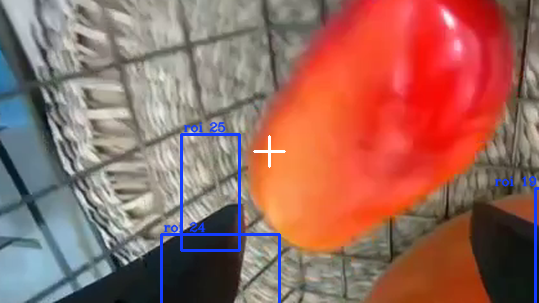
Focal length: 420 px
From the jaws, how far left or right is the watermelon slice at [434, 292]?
Right: 2.3 centimeters.

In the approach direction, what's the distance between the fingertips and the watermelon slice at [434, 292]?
Roughly 1.5 centimeters.

